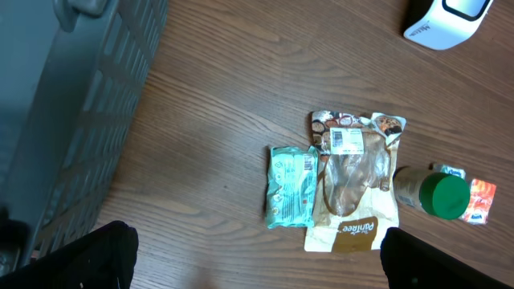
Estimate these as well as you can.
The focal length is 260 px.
1. If you scanned the image starting at its right edge, which would you reach last, the jar or the pale green packet at 293,163?
the pale green packet
2. From the camera, which is not to the right of the other, the jar or the pale green packet at 293,163?
the pale green packet
